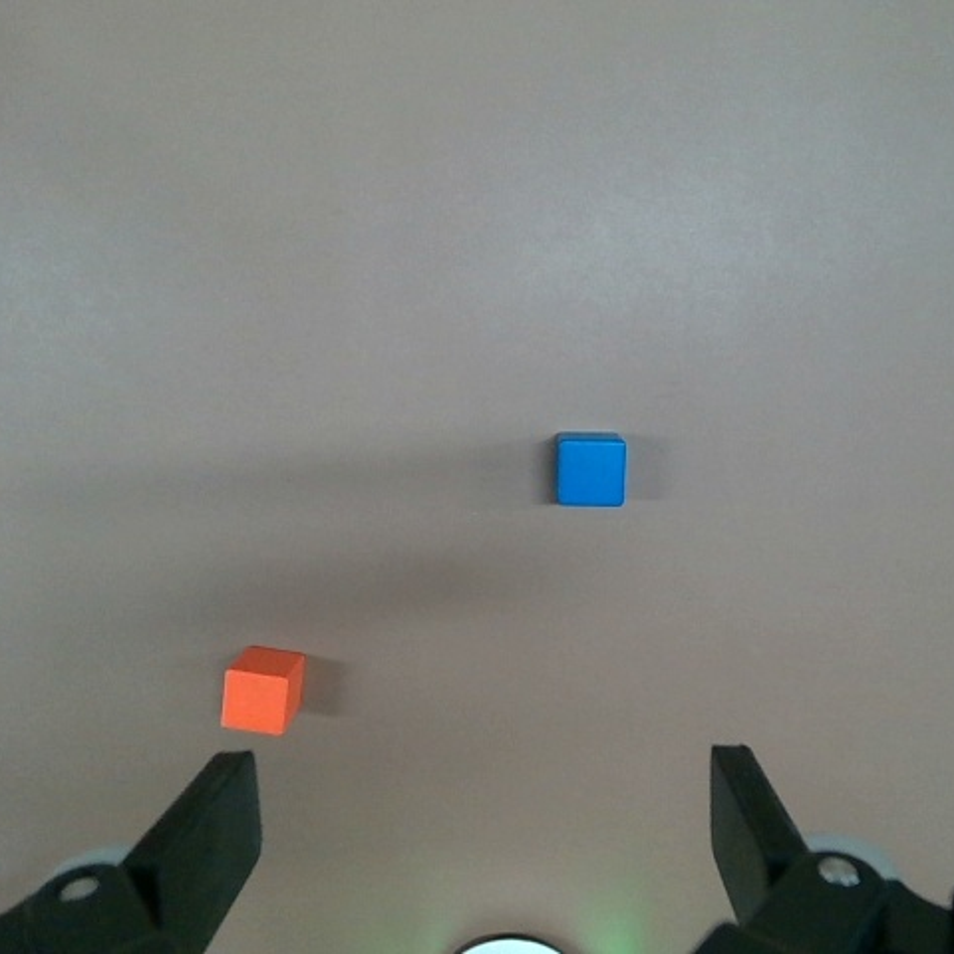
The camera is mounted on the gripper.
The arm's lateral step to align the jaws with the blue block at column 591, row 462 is 2.2 in right.
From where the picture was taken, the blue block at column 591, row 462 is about 22.3 in away.
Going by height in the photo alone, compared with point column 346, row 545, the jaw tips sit lower.
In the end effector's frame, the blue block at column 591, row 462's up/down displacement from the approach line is 1.0 in up.
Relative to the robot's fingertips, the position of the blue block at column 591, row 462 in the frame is higher.
